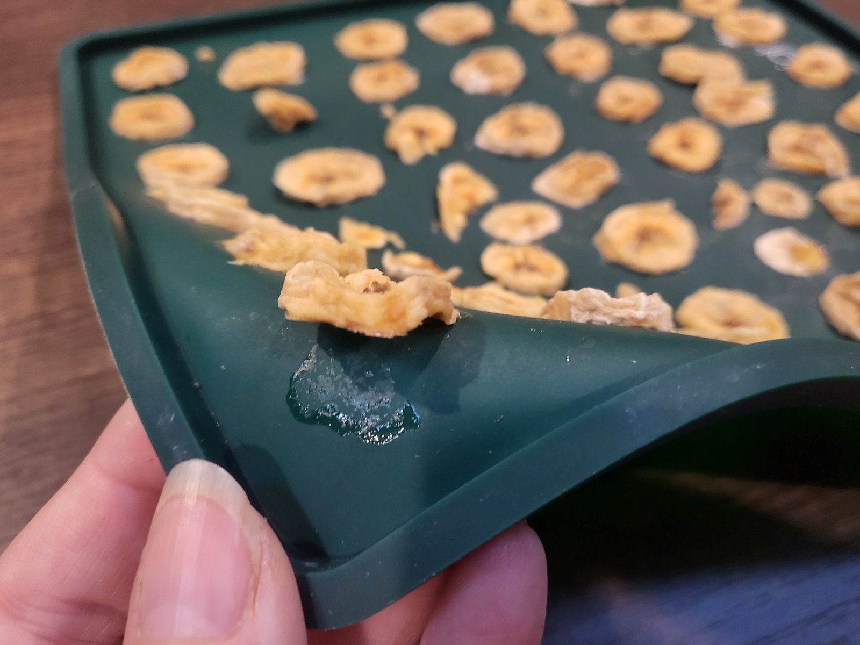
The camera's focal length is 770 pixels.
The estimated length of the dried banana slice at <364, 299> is 2.5 cm.
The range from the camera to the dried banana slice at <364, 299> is 10.8 cm.
